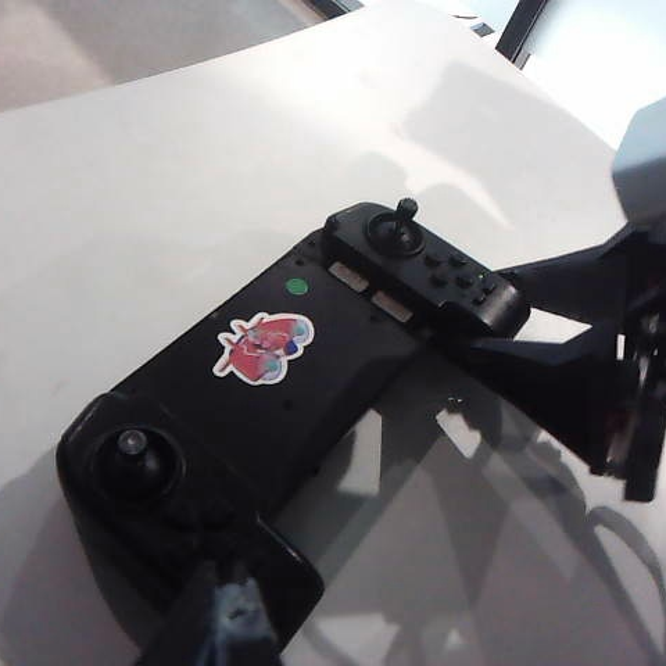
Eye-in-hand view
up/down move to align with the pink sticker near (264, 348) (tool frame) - 5.7 cm down
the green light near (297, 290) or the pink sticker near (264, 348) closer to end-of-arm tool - the pink sticker
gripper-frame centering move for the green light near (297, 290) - 1.4 cm right, 4.5 cm down
